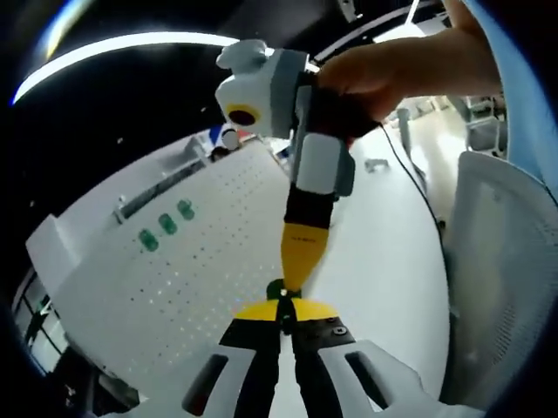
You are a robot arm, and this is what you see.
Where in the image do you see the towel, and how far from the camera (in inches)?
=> I'd need a view that shows the towel, and this one doesn't.
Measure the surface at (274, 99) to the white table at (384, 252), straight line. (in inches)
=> Best guess: 14.4 in.
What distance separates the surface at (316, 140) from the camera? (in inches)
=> 3.5 in from the camera.
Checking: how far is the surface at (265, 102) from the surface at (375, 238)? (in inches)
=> It's about 16.0 in.
